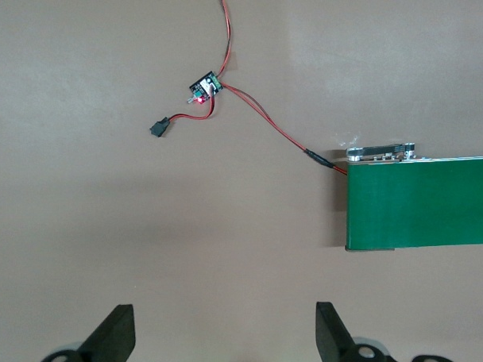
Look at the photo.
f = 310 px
the small circuit board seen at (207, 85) left or right of hand:
left
range to the small circuit board (inches):
21
